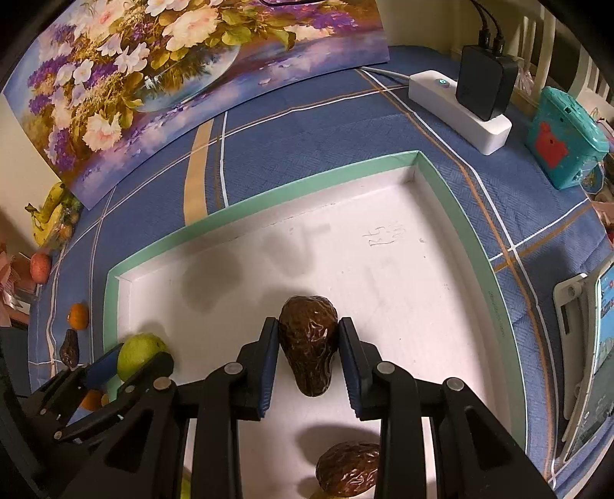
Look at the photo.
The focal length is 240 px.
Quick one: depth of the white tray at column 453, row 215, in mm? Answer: 123 millimetres
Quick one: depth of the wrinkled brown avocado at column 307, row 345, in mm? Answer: 106 millimetres
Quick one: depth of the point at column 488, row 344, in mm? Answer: 104 millimetres
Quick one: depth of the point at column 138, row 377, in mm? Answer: 105 millimetres
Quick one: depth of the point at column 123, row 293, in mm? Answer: 183 millimetres
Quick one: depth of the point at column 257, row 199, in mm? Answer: 152 millimetres
